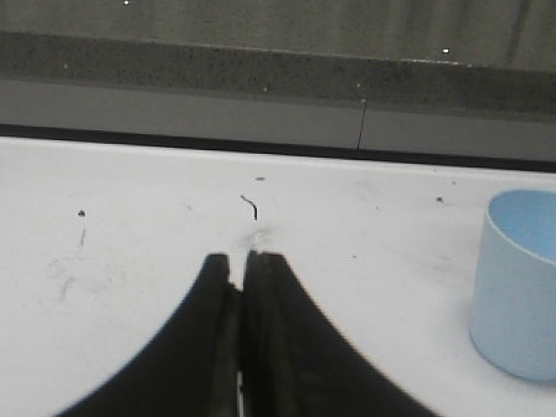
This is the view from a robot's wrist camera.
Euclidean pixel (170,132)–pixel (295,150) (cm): 11.5
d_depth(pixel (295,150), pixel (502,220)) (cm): 19.4
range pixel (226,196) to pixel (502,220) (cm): 20.7
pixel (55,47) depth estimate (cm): 48.9
